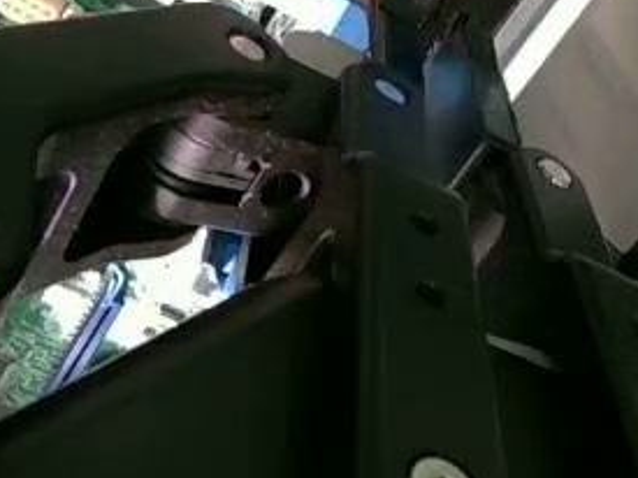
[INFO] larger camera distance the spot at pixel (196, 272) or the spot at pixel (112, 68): The spot at pixel (196, 272).
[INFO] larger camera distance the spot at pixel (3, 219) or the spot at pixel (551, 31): The spot at pixel (551, 31).
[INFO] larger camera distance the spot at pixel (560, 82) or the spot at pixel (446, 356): The spot at pixel (560, 82).
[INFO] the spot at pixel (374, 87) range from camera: 12.2 centimetres.
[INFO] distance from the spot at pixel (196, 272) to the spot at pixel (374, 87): 26.8 centimetres.
